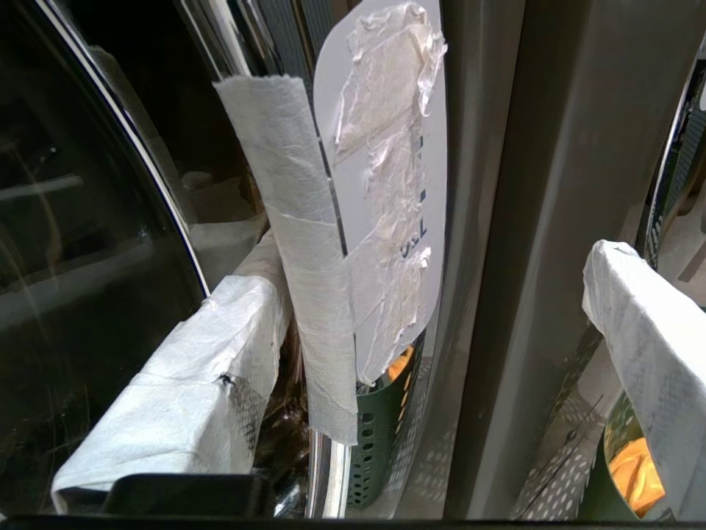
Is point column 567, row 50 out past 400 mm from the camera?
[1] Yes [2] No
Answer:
2
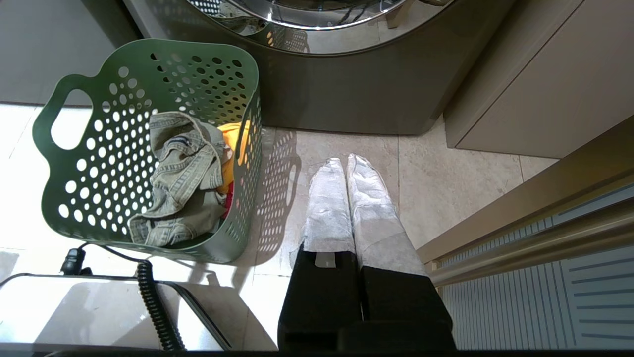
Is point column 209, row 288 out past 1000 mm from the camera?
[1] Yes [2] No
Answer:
2
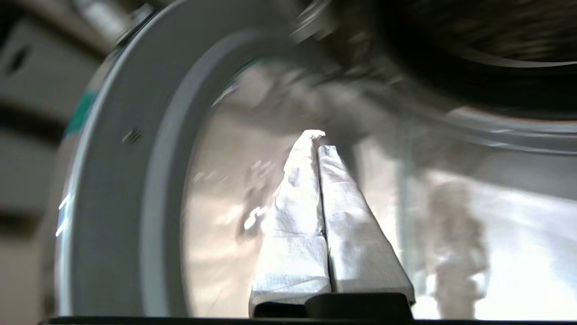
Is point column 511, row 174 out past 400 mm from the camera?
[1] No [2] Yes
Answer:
2
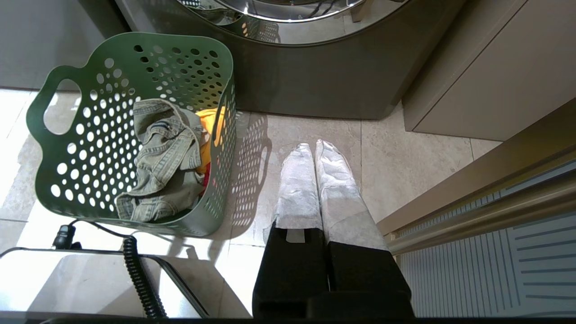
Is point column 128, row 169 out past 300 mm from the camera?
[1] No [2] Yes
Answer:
2
